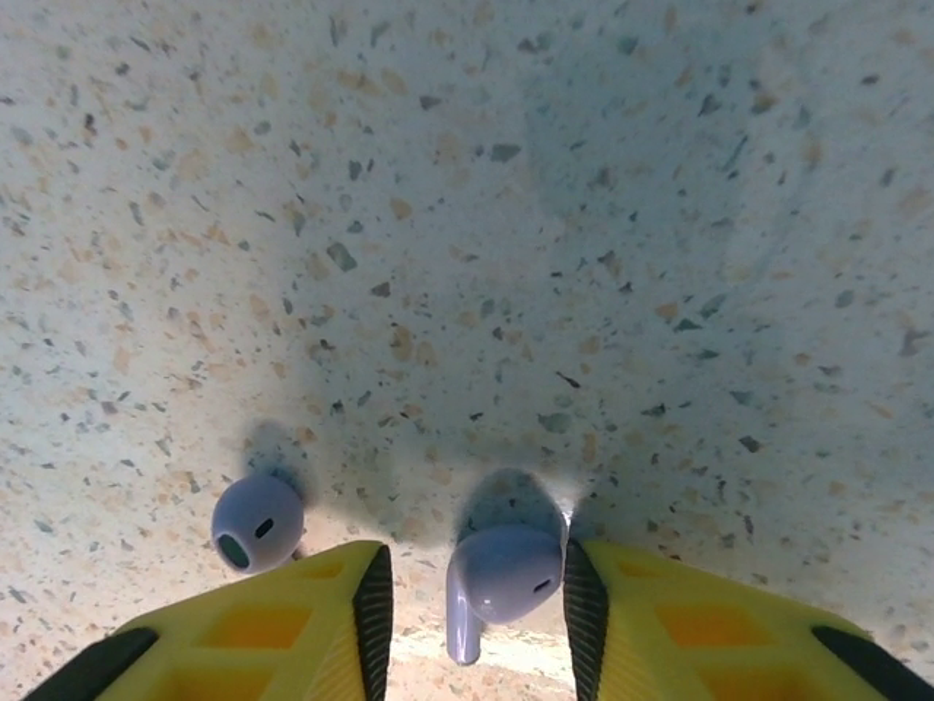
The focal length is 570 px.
Tell me the width of the lilac earbud at (x=504, y=570) in the real world.

1.4 cm

Tell me the distance from the viewpoint to the lilac earbud at (x=504, y=570).

8.6 cm

